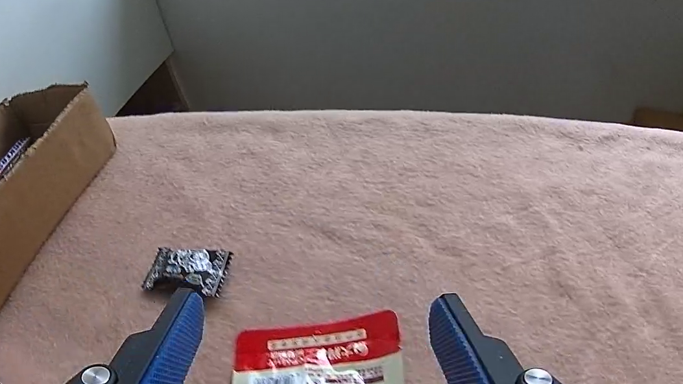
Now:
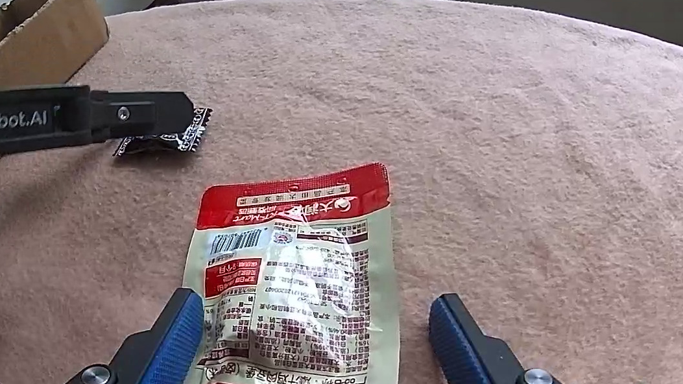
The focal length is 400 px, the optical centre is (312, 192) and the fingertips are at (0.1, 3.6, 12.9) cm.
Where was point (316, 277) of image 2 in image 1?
out of view
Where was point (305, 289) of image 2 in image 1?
out of view
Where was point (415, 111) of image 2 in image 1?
[418, 250]
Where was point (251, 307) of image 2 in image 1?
out of view
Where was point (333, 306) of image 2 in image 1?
out of view
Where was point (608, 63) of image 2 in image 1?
[594, 170]
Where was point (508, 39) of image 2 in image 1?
[500, 157]
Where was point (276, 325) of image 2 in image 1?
out of view
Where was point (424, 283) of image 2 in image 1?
out of view
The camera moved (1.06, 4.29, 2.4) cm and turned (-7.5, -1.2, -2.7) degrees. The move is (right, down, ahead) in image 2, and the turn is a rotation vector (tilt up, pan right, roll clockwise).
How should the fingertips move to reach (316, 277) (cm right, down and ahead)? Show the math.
Match in image 1: out of view, so can't triangulate
Depth by eye ≈ 12.3 cm
Right of the camera = (x - centre x) · depth / focal length = (316 - 312) · 12.3 / 400 = 0.1 cm
Down from the camera = (y - centre y) · depth / focal length = (277 - 192) · 12.3 / 400 = 2.6 cm
Offset = (right, down, depth) - fingertips = (0.1, 2.6, 12.3) - (0.1, 3.6, 12.9) = (0.0, -1.0, -0.6) cm
Between the fingers? maybe
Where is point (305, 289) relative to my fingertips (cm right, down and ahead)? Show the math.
Match in image 1: out of view, so can't triangulate
Depth by eye ≈ 12.0 cm
Right of the camera = (x - centre x) · depth / focal length = (305 - 312) · 12.0 / 400 = -0.2 cm
Down from the camera = (y - centre y) · depth / focal length = (289 - 192) · 12.0 / 400 = 2.9 cm
Offset = (right, down, depth) - fingertips = (-0.2, 2.9, 12.0) - (0.1, 3.6, 12.9) = (-0.3, -0.7, -0.9) cm
Between the fingers? yes
